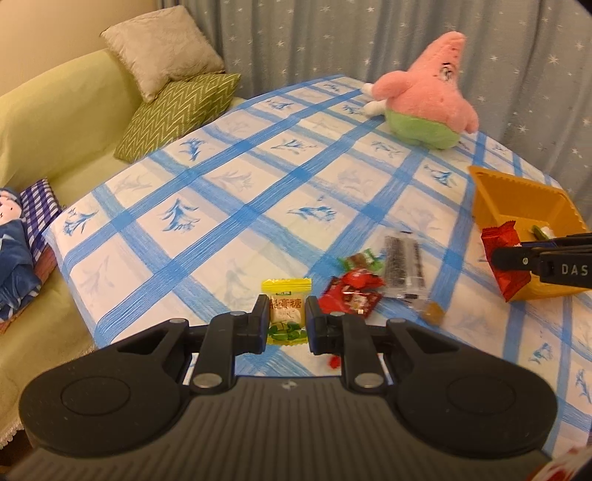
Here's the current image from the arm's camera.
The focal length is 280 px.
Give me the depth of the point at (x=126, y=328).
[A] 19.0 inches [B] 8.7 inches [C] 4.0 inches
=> B
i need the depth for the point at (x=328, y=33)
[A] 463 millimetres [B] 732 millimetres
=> B
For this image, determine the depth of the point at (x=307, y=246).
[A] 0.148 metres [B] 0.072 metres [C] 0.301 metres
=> C
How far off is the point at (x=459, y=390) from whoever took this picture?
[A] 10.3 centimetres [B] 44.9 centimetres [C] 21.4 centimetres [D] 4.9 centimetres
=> D
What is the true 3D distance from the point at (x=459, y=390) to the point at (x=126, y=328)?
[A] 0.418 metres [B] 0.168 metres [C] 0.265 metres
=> C
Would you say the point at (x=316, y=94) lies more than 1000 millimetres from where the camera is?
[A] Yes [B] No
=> B
